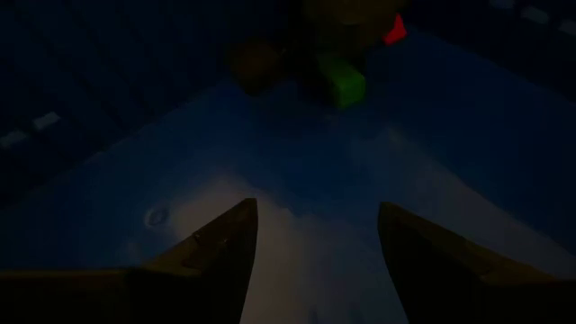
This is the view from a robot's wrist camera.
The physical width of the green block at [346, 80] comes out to 3.1 centimetres.
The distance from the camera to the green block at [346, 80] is 29.4 centimetres.
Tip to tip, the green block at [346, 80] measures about 5.5 centimetres.
